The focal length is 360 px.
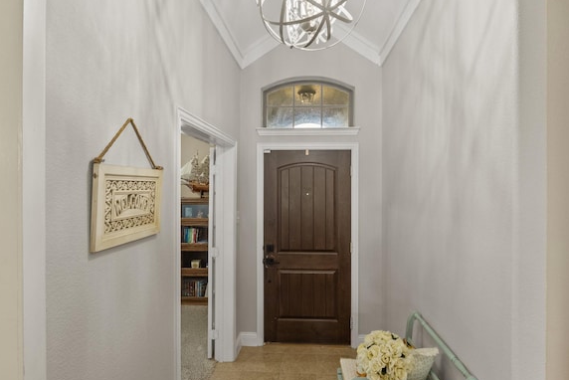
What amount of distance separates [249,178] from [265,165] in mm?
209

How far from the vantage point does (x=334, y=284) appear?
368 cm

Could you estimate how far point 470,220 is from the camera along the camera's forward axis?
1544mm

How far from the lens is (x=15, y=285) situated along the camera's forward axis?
0.74 meters

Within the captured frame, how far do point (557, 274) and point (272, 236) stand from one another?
2762mm

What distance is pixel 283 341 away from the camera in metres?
3.71

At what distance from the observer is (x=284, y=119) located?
3.82 metres

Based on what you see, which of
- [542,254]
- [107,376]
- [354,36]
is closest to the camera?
[542,254]

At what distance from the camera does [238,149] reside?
361 cm

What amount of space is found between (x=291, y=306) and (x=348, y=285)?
0.62 meters

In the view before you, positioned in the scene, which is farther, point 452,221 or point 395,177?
point 395,177

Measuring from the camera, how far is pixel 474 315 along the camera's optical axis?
1.48 metres

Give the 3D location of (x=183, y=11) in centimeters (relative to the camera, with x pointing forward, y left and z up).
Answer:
(212, 58, 103)

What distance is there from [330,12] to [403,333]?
91.7 inches

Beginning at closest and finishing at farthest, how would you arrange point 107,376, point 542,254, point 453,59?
point 542,254
point 107,376
point 453,59

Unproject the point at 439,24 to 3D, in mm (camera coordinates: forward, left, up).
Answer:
(1912, -822, 880)

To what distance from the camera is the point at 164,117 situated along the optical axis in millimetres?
1869

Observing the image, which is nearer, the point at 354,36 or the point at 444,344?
the point at 444,344

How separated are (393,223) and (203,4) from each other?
2.21 meters

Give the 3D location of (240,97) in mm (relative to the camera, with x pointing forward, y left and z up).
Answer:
(3690, 445, 929)

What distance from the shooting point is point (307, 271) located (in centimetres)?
369

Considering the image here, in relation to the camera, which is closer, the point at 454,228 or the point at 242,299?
the point at 454,228

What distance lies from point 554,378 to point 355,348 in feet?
8.48
